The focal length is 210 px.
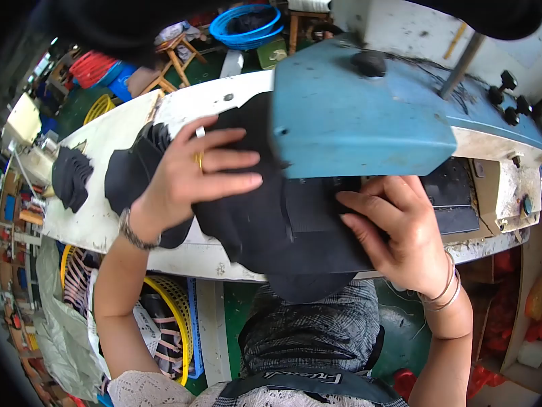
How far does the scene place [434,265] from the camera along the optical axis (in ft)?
0.428

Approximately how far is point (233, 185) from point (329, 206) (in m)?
0.097

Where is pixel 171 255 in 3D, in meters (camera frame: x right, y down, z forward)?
(-0.230, 0.118, 0.428)

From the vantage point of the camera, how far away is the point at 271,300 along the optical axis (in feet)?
1.503

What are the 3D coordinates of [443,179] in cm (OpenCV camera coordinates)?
(19.8, -2.8, 17.7)

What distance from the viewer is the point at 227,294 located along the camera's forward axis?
1.152 metres

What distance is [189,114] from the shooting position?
0.519m

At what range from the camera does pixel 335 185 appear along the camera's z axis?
207 millimetres

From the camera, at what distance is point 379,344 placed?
1.220 ft

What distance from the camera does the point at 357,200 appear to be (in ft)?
0.548

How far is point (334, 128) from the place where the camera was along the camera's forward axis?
0.094 m

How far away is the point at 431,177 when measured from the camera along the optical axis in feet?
0.595

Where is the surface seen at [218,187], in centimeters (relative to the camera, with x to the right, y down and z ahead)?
(-4.8, -1.4, 18.7)
